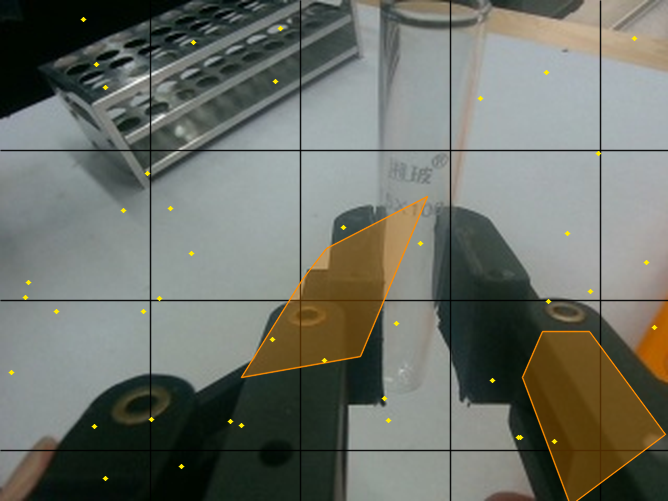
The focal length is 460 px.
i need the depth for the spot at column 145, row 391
0.064 metres.
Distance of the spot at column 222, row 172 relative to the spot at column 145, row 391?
0.312 metres.
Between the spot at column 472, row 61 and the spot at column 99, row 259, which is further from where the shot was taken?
The spot at column 99, row 259.
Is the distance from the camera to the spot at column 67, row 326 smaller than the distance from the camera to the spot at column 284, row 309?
Nope.
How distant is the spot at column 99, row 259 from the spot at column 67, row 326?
0.052 metres.
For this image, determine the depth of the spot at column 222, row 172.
0.359 metres.
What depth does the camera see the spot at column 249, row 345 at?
0.247 metres.
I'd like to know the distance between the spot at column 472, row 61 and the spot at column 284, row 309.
0.050 metres.
